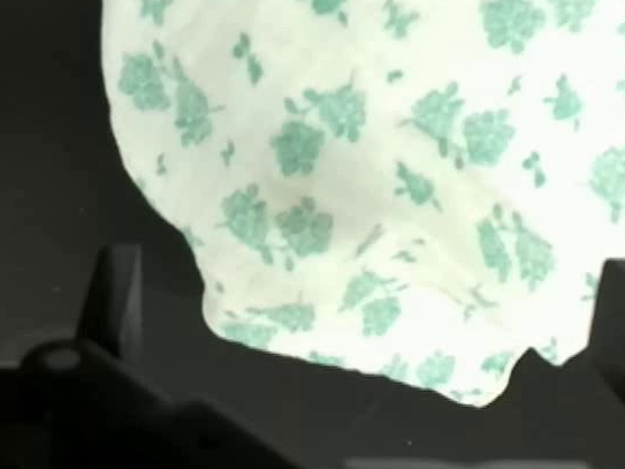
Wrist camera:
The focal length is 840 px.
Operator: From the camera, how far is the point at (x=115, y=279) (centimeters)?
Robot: Roughly 13.8 cm.
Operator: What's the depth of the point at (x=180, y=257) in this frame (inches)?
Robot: It's 10.0 in away.
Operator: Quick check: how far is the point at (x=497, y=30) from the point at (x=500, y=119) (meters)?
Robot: Around 0.020 m, point to point.
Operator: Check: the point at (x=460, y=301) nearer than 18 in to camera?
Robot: Yes.
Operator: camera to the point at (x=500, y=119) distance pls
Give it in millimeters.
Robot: The depth is 198 mm.
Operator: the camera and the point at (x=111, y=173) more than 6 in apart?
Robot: Yes.
